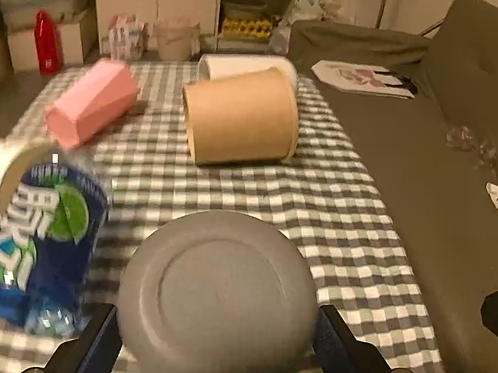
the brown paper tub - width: 9.2 centimeters
